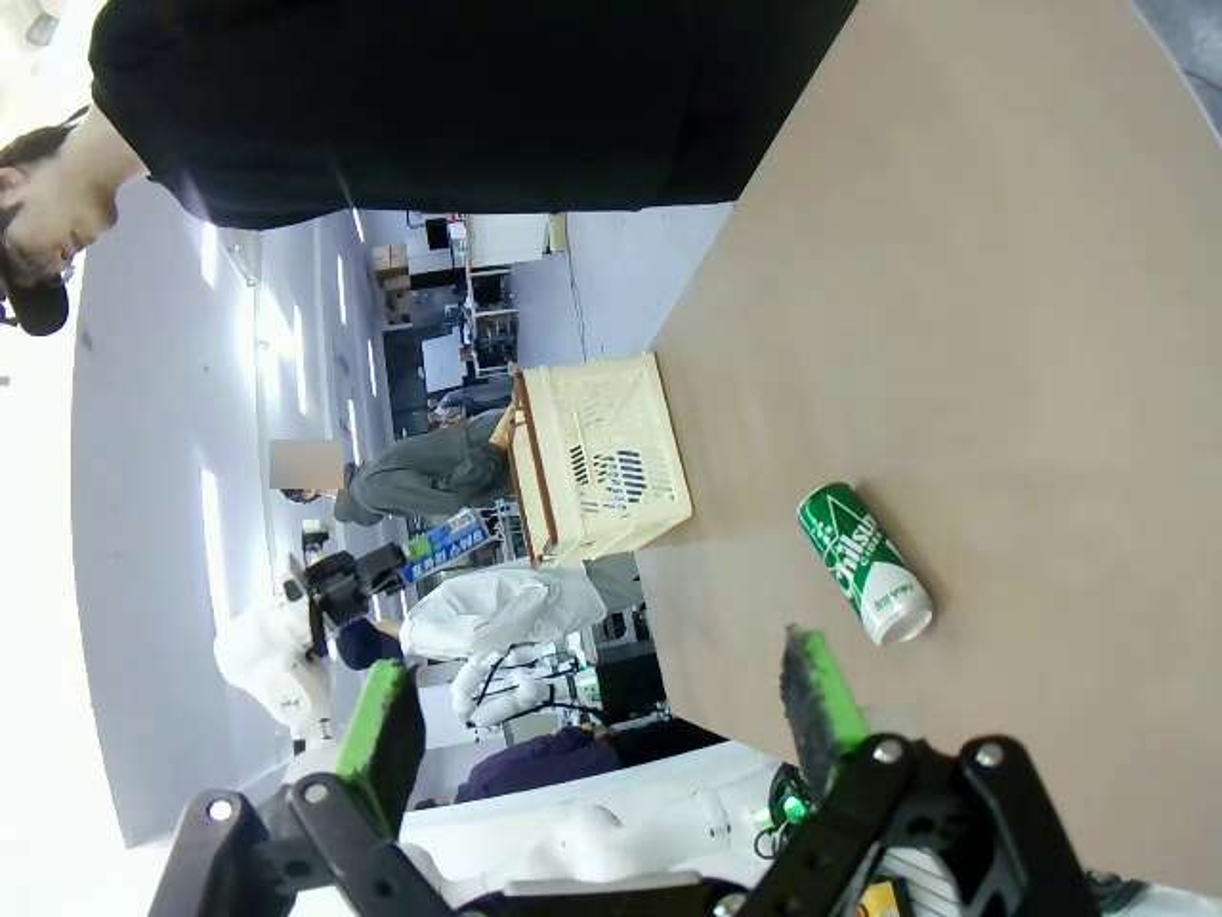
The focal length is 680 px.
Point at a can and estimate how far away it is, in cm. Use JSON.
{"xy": [892, 606], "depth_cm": 44.5}
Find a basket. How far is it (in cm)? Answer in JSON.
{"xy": [600, 486], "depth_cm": 91.0}
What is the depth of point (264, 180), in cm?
56.2
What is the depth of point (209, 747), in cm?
257.6
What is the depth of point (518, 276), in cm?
529.9
